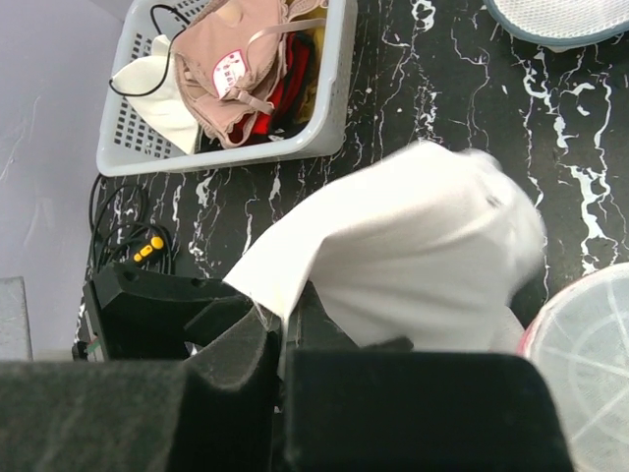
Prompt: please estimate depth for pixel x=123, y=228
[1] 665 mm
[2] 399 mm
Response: 1

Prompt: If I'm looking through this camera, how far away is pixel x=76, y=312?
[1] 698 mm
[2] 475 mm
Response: 1

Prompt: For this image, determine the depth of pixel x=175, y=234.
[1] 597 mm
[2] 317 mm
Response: 1

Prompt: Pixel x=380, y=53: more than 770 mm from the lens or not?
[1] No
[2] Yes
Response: 1

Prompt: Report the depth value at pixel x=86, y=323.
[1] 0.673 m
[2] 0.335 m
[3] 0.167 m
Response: 1

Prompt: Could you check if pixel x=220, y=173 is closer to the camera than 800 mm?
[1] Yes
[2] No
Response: 1

